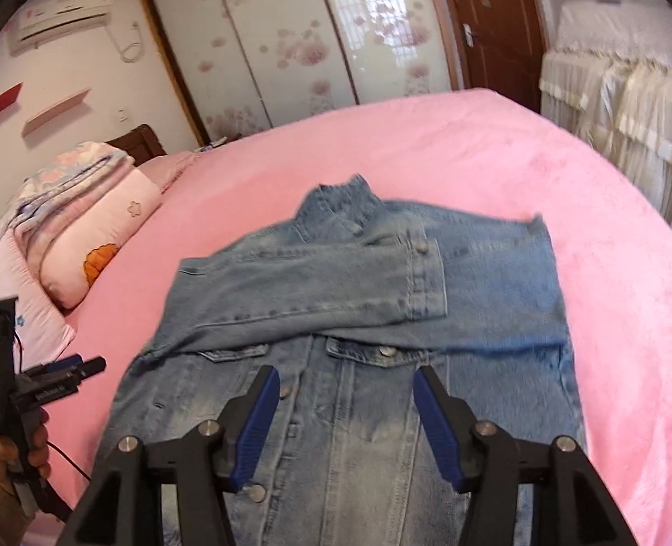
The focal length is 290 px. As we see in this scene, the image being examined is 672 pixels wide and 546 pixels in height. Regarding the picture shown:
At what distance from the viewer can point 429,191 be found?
487mm

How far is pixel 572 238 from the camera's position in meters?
0.302

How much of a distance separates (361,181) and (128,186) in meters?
0.961

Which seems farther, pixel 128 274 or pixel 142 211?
pixel 142 211

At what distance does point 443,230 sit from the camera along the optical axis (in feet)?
1.295

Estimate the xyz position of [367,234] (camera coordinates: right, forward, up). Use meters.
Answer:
(0.047, 0.432, 0.058)

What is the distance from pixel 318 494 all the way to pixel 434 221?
14.91 inches

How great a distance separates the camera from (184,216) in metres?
0.801

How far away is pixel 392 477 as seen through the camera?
0.184 m

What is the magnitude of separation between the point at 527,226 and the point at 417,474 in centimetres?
34.5

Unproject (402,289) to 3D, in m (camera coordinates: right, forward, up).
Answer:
(0.078, 0.335, -0.019)

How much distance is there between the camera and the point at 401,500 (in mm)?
168

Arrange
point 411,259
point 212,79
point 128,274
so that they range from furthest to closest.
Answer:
point 212,79
point 128,274
point 411,259

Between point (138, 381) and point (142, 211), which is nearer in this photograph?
point (138, 381)

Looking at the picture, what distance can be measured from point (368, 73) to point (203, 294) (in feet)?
6.624

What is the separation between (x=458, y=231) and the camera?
0.383 metres

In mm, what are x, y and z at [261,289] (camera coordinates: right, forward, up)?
(-105, 400, -23)

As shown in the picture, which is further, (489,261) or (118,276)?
(118,276)

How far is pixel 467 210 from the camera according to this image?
41.7 centimetres

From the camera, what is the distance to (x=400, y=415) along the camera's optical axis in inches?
8.82

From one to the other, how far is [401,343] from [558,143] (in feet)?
2.262

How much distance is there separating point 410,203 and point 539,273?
0.242 metres

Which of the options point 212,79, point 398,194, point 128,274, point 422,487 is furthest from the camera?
point 212,79
